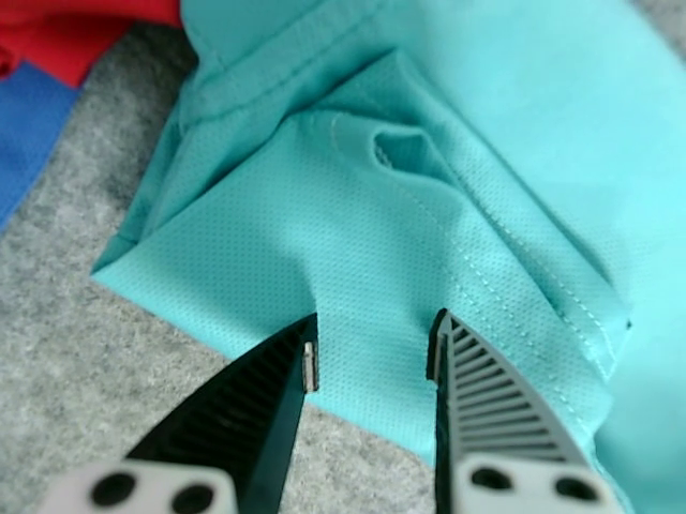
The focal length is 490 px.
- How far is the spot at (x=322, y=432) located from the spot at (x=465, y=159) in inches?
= 3.6
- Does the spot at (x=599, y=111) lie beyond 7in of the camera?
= No.
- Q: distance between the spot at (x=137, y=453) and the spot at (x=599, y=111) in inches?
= 4.9
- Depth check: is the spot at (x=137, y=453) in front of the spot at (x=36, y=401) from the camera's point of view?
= Yes.
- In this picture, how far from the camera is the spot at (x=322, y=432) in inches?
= 6.0
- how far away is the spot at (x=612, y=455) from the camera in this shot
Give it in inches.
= 6.2
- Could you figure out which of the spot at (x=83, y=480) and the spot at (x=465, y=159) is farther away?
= spot at (x=465, y=159)
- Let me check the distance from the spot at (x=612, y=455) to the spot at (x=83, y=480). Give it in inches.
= 6.2
